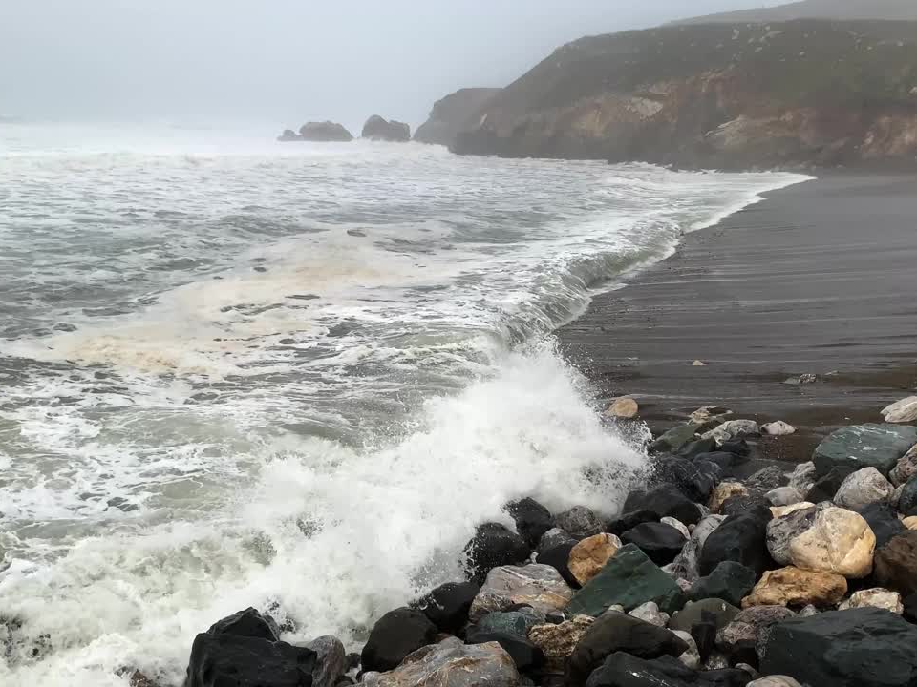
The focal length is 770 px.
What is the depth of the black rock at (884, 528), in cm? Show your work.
Edge pixels: (868, 504), (887, 542)
Actual size ≈ 24.6 cm
Size in pixels = √((887 − 868)² + (542 − 504)²) = 42 px
Distance = focal length × actual size ÷ size in pixels = 770 × 24.6 ÷ 42 = 451.0 cm
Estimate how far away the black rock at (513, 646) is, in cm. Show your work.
Edge pixels: (467, 634), (535, 672)
Actual size ≈ 39.3 cm
Size in pixels = √((535 − 467)² + (672 − 634)²) = 78 px
Distance = focal length × actual size ÷ size in pixels = 770 × 39.3 ÷ 78 = 388.0 cm
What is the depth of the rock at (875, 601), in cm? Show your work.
Edge pixels: (840, 603), (903, 607)
Actual size ≈ 30.9 cm
Size in pixels = √((903 − 840)² + (607 − 603)²) = 63 px
Distance = focal length × actual size ÷ size in pixels = 770 × 30.9 ÷ 63 = 377.7 cm
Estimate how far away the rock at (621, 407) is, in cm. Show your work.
Edge pixels: (604, 411), (638, 411)
Actual size ≈ 34.2 cm
Size in pixels = 638 − 604 = 34 px
Distance = focal length × actual size ÷ size in pixels = 770 × 34.2 ÷ 34 = 774.5 cm
